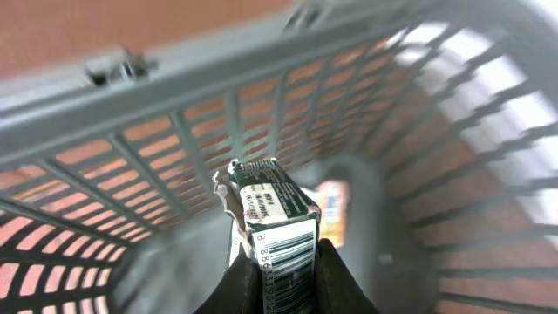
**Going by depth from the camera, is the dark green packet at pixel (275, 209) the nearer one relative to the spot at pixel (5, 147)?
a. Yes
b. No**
a

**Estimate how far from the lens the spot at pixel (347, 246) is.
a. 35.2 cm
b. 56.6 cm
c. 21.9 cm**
a

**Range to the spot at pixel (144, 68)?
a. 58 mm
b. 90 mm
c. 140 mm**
c

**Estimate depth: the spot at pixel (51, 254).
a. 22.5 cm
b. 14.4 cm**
a

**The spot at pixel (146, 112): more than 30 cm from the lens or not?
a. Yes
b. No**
b

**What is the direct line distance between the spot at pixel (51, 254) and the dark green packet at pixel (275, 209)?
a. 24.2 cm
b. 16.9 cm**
a

